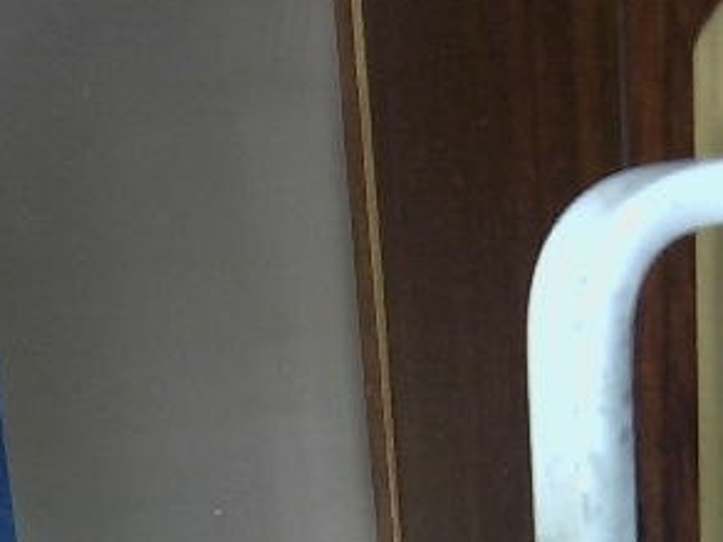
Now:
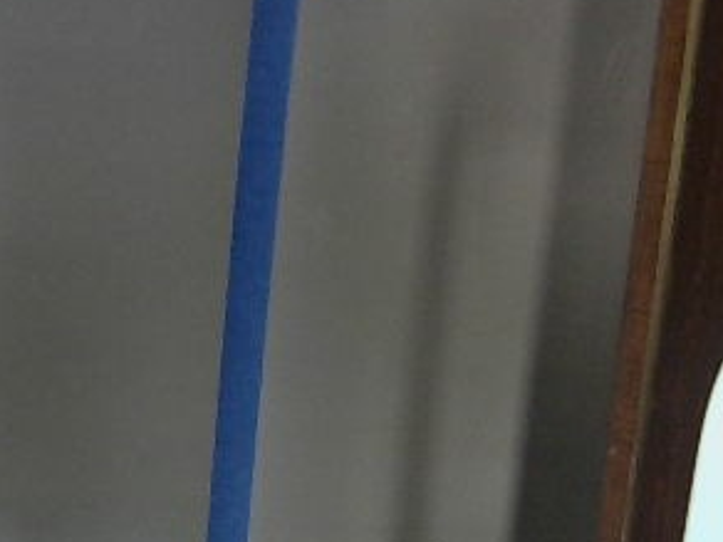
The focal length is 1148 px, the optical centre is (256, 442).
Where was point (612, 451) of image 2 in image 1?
[369, 391]
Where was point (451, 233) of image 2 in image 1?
[160, 206]
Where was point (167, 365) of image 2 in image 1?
out of view
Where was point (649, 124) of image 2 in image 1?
[341, 68]
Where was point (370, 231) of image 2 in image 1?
[75, 217]
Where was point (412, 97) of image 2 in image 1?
[90, 81]
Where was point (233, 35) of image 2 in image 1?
out of view
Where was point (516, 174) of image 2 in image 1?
[214, 138]
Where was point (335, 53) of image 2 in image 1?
[2, 51]
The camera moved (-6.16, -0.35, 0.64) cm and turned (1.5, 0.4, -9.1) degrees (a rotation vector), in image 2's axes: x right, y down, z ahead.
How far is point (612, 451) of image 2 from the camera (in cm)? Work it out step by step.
In image 1: (369, 391)
Lens distortion: small
With the camera's turn undone = (369, 391) rotated by (-1.5, -0.4, 9.1) degrees = (365, 439)
Parallax in x = 365 − 612 = -247 px
Pixels from centre = 365 − 256 = 109 px
Depth = (focal length × move right − pixels from centre × move ahead) ÷ parallax = (1148 × (-6.16) − 109 × 0.64) ÷ (-247) = (-7071.68 − 69.76) ÷ (-247) = -7141.44 ÷ (-247) = 28.9 cm
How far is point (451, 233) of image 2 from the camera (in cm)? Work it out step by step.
In image 1: (160, 206)
Lens distortion: small
With the camera's turn undone = (160, 206) rotated by (-1.5, -0.4, 9.1) degrees = (188, 224)
Parallax in x = 188 − 451 = -263 px
Pixels from centre = 188 − 256 = -68 px
Depth = (focal length × move right − pixels from centre × move ahead) ÷ parallax = (1148 × (-6.16) − (-68) × 0.64) ÷ (-263) = (-7071.68 − (-43.52)) ÷ (-263) = -7028.16 ÷ (-263) = 26.7 cm
